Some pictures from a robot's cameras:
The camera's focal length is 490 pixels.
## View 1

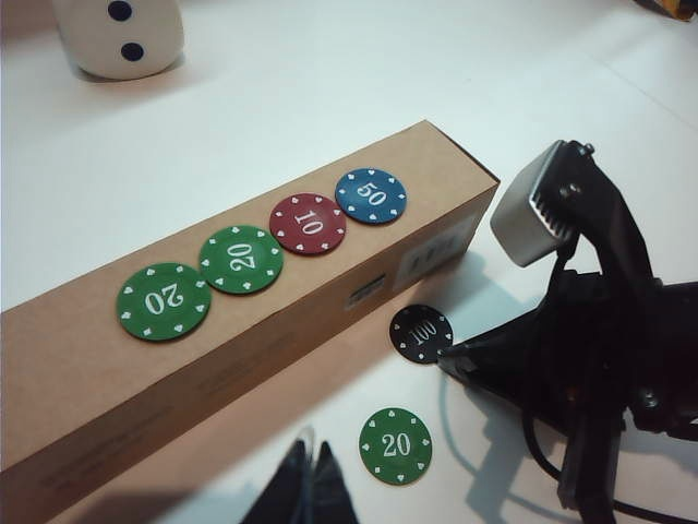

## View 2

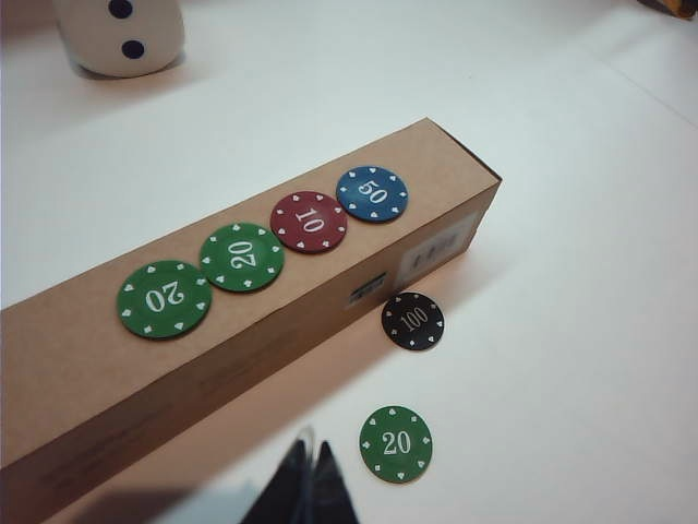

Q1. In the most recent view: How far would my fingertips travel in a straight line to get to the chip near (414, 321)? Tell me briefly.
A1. Distance from the fingertips to the chip near (414, 321): 21.3 cm.

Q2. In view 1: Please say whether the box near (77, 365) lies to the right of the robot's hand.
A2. no

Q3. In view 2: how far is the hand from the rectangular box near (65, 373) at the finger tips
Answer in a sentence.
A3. The Euclidean distance from the gripper fingertips to the rectangular box near (65, 373) is 14.7 cm.

